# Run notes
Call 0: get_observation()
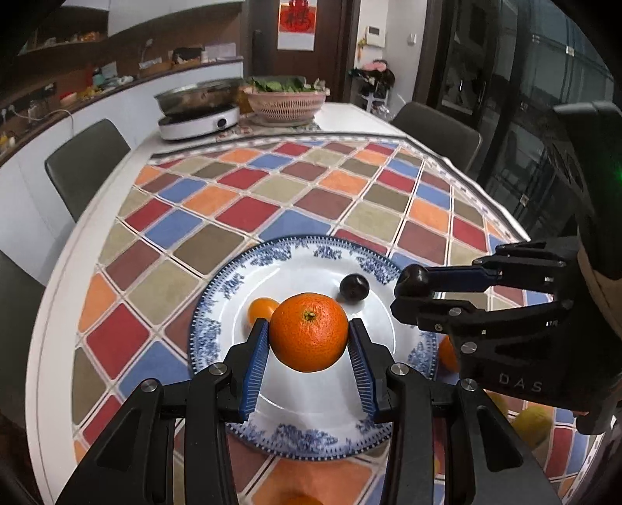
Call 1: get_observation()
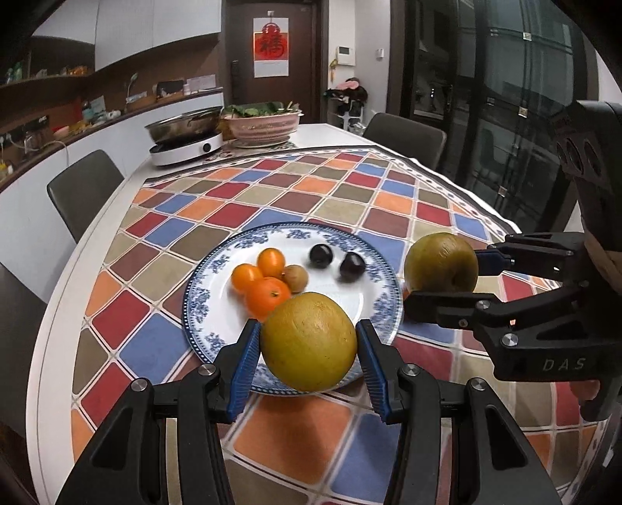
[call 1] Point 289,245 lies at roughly 0.29 metres from the camera.
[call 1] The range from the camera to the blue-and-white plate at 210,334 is 0.19 metres.
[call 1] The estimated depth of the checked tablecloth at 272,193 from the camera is 0.41 metres.
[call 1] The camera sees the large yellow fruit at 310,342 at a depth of 0.10 metres.
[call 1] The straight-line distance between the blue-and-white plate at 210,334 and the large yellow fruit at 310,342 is 0.13 metres.
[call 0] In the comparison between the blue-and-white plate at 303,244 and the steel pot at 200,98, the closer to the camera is the blue-and-white plate.
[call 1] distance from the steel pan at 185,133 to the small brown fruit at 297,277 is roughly 0.61 metres
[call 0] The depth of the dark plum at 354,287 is 0.21 metres.
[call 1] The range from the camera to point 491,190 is 1.06 metres.
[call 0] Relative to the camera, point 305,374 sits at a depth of 0.18 metres.
